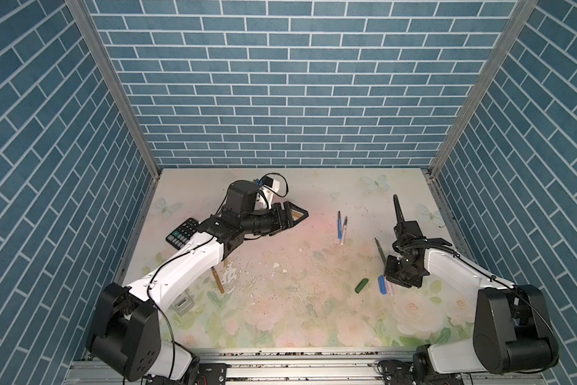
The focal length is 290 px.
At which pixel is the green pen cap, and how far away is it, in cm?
(361, 285), 91.3 cm
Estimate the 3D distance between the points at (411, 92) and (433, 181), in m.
0.45
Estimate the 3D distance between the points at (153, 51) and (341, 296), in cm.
94.5
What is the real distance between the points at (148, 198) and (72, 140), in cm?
45.5
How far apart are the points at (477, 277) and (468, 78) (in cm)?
74.0
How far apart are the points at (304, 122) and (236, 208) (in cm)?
57.7
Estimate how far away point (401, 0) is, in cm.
78.5
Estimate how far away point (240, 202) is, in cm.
61.8
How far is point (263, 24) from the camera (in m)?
0.83
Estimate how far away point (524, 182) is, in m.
0.81
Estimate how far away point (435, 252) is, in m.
0.62
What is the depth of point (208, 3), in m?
0.79
